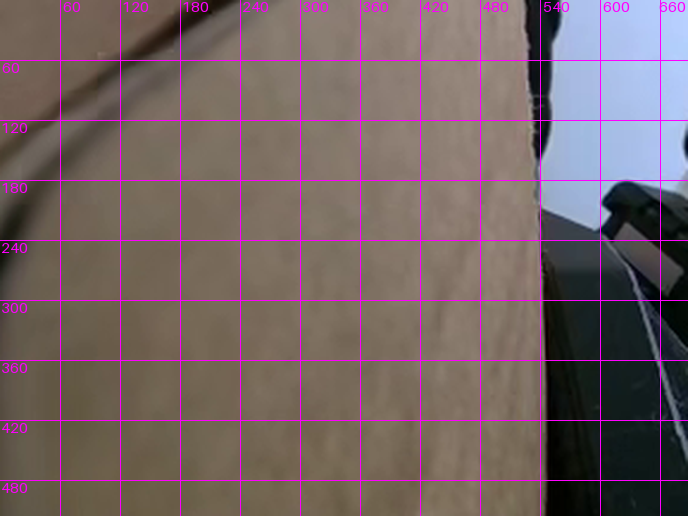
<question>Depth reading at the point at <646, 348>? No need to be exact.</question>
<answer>68 millimeters.</answer>
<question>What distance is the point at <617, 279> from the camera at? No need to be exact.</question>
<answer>73 millimeters.</answer>
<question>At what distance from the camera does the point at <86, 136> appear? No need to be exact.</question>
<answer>46 millimeters.</answer>
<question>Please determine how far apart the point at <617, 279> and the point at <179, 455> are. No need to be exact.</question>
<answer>39 millimeters.</answer>
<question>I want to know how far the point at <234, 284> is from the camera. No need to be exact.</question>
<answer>51 millimeters.</answer>
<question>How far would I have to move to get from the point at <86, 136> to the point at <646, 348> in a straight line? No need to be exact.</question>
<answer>43 millimeters.</answer>
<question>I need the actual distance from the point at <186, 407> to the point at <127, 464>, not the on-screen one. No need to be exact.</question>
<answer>4 millimeters.</answer>
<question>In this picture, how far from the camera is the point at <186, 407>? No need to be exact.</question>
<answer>49 millimeters.</answer>
